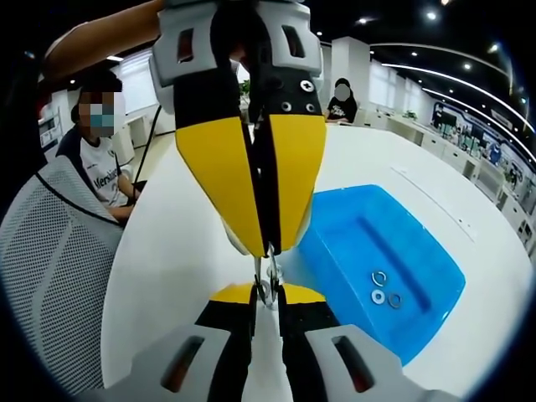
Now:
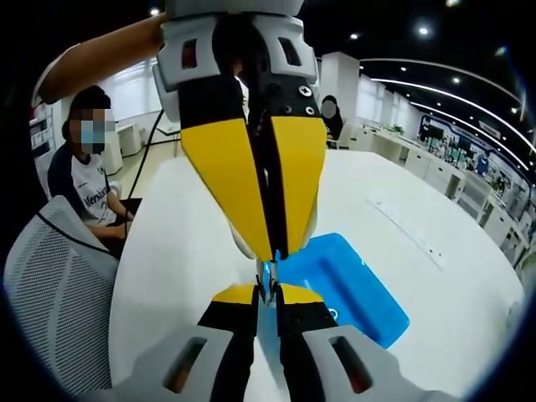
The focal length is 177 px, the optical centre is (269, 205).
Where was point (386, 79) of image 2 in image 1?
[397, 64]
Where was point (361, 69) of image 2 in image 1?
[372, 53]
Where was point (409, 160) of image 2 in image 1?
[424, 144]
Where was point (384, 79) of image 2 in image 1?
[395, 64]
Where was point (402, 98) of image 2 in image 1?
[414, 84]
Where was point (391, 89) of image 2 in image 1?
[403, 74]
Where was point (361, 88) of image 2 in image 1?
[373, 73]
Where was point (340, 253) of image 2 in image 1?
[380, 207]
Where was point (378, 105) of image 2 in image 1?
[391, 91]
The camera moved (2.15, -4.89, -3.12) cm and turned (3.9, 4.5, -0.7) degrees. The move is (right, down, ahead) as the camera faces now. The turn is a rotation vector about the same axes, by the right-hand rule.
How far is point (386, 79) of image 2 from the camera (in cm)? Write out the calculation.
Same point in image 1: (397, 64)
Lens distortion: too large to triangulate
Depth: about 328.9 cm
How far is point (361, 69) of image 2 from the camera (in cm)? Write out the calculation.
Same point in image 1: (372, 53)
Lens distortion: too large to triangulate
Depth: about 337.5 cm
